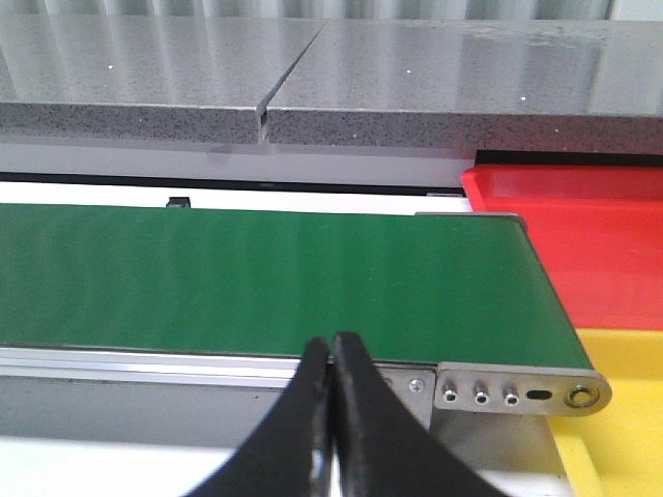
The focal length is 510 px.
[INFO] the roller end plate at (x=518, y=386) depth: 24.2 centimeters
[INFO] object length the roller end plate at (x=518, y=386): 8.1 centimeters
